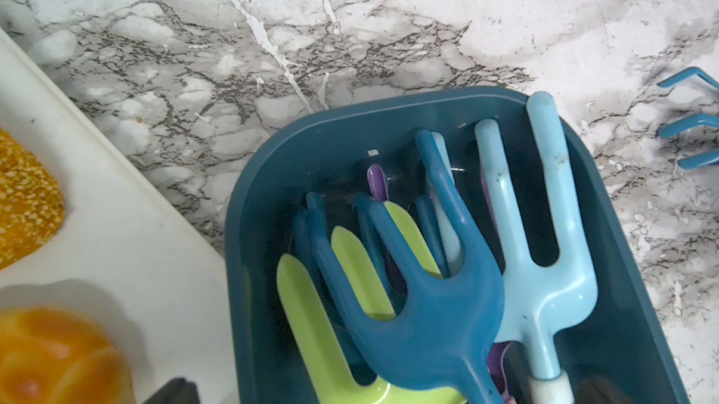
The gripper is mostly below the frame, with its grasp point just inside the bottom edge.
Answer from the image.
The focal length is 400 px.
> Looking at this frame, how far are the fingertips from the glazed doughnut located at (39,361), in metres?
I estimate 0.153 metres.
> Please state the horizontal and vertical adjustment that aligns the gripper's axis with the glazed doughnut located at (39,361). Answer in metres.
Go 0.137 metres left and 0.048 metres down.
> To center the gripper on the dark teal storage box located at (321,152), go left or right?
Left, I think.
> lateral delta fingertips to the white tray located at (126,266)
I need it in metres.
My estimate is 0.125 metres left.
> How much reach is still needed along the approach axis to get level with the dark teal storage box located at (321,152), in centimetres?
Close to 10.4 centimetres.
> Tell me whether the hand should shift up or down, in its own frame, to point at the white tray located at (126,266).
Shift down.
